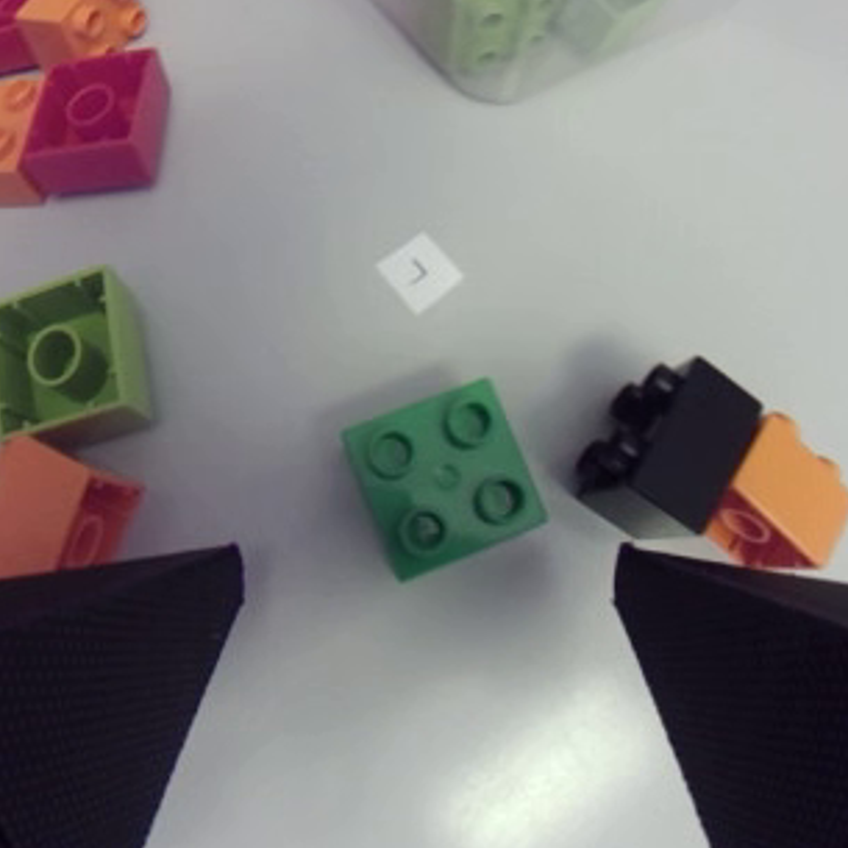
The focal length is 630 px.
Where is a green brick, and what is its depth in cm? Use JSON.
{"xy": [449, 482], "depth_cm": 11.9}
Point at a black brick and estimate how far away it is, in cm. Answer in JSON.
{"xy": [665, 443], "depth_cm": 11.4}
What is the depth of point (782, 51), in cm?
18.8
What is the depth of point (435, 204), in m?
0.154
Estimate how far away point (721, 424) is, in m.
0.116
